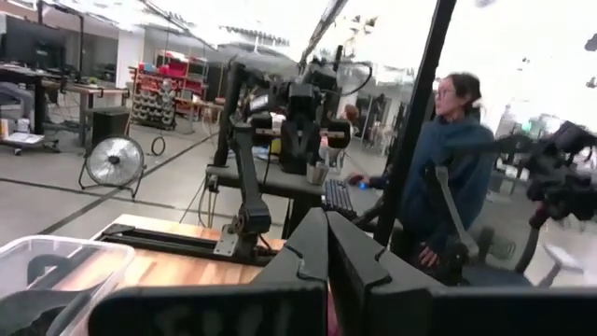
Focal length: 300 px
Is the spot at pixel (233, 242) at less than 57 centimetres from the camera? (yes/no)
no
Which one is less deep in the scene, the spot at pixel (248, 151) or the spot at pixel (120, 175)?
the spot at pixel (248, 151)
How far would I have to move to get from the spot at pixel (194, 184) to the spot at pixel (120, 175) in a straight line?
around 72.1 centimetres
